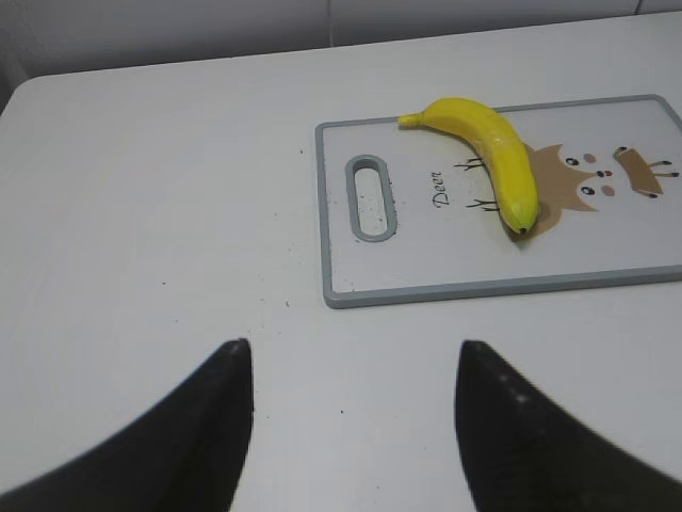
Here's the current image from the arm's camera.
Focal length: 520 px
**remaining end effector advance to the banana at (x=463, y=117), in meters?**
It's 0.402 m.

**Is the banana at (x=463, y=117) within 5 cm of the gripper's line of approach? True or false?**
false

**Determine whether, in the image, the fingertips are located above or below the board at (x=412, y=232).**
In the image, the fingertips are below the board at (x=412, y=232).

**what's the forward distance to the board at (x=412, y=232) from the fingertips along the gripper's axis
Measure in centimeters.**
Estimated 31.7 cm.

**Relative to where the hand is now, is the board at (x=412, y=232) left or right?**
From what I can see, right.

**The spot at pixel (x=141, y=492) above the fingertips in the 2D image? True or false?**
False.

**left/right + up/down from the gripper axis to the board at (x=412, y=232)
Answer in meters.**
The gripper should go 0.054 m right and 0.075 m down.

